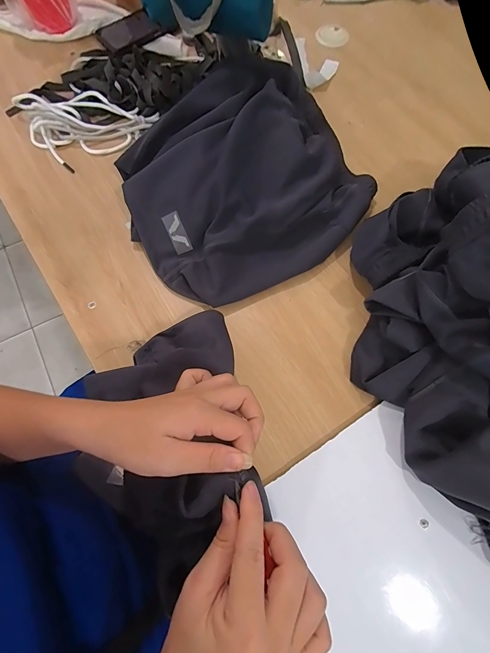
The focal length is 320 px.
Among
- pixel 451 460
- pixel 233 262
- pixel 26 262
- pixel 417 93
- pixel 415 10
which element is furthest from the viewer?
pixel 26 262

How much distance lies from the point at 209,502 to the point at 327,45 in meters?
0.827

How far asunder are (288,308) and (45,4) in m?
0.748

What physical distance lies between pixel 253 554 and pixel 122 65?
732 millimetres

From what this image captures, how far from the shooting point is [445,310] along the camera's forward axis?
0.359 meters

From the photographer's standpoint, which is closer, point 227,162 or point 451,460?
point 451,460

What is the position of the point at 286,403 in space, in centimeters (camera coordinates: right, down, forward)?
(5.5, 10.1, 41.8)

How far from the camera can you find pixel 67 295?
467mm

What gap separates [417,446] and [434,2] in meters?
0.913

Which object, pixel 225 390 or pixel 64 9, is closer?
pixel 225 390

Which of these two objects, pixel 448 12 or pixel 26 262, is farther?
pixel 26 262

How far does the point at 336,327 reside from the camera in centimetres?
45.0

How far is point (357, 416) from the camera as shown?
40.9 cm

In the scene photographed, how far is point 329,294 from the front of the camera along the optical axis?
1.539 feet

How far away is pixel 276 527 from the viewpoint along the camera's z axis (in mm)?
231

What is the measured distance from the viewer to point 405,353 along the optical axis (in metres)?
0.396

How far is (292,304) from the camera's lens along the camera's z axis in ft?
1.514

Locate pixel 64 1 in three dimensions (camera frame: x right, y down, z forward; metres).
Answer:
(-0.346, -0.622, 0.608)

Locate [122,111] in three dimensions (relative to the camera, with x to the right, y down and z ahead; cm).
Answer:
(-21.3, -37.3, 55.2)

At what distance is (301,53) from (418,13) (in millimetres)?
295

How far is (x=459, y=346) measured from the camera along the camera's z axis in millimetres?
344

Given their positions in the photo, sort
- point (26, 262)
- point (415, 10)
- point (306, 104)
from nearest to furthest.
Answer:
point (306, 104) < point (415, 10) < point (26, 262)

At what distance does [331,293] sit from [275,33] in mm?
577
